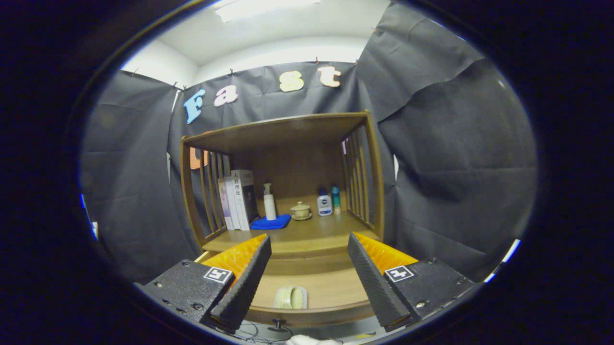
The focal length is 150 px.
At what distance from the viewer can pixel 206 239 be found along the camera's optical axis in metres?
0.367

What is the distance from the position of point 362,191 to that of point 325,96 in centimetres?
93.7

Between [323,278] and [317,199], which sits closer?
[323,278]

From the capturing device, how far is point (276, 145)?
2.063 ft

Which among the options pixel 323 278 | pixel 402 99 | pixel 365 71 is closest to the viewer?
pixel 323 278

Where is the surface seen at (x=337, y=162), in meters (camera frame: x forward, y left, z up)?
(0.692, -0.118, 0.065)

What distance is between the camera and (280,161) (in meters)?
0.683

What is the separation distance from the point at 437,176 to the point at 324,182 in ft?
1.832

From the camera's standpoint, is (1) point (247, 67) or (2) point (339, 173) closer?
(2) point (339, 173)

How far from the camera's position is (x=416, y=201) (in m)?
0.733

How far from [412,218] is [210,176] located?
41.81 inches

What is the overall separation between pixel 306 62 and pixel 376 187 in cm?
142.4

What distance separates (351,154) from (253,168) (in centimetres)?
43.5

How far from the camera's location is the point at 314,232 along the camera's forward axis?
0.486 m

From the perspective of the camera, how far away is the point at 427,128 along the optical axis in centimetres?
55.4

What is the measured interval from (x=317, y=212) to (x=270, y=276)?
1.299ft

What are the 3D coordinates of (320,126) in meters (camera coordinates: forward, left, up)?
(0.432, -0.027, 0.161)

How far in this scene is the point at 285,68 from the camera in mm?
1042

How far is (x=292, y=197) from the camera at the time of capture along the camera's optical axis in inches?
26.90

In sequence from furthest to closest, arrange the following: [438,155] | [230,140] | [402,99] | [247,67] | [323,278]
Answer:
[247,67] > [402,99] > [438,155] > [230,140] > [323,278]

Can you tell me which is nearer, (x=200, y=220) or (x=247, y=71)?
(x=200, y=220)

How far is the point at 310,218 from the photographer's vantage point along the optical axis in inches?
25.45

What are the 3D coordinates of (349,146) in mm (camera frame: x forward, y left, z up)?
(558, -144, 122)
